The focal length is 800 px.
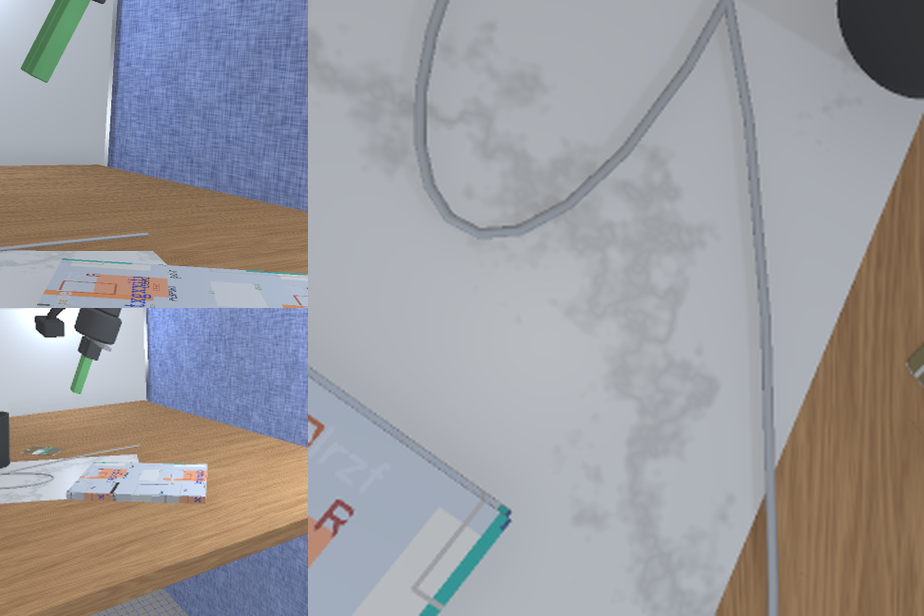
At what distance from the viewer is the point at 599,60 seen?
25.0 centimetres

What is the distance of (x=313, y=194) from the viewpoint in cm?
24.0

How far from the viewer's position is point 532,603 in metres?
0.245

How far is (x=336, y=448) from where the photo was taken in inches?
8.97

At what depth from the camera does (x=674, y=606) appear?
249mm

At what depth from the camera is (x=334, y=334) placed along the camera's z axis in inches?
9.45
